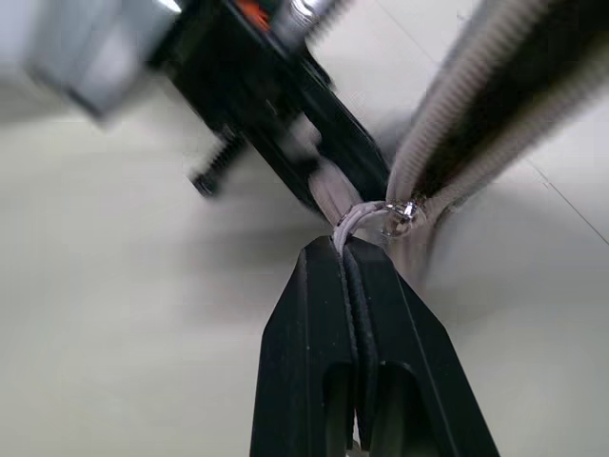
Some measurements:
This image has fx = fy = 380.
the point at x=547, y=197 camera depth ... 23 cm
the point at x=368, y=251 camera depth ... 8 cm
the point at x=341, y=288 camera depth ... 7 cm
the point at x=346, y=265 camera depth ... 8 cm
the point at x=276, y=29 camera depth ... 11 cm
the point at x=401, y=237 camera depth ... 10 cm
